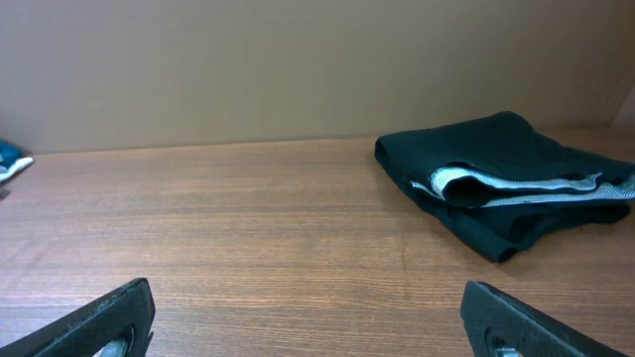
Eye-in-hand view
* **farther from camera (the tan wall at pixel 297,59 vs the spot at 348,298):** The tan wall at pixel 297,59
